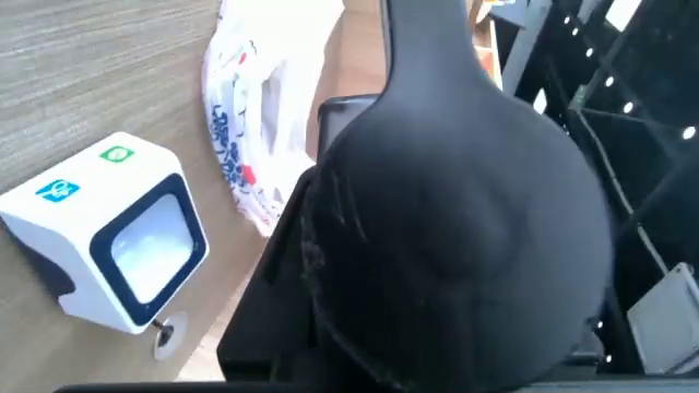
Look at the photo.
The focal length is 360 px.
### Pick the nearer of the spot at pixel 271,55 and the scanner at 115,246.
The scanner at 115,246

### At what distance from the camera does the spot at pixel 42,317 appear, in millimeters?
262 millimeters

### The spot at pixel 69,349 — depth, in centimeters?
29.7 centimeters

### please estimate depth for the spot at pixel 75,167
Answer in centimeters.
23.4 centimeters

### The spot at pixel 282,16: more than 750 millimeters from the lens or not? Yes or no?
No

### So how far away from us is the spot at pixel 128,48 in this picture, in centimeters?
26.7 centimeters

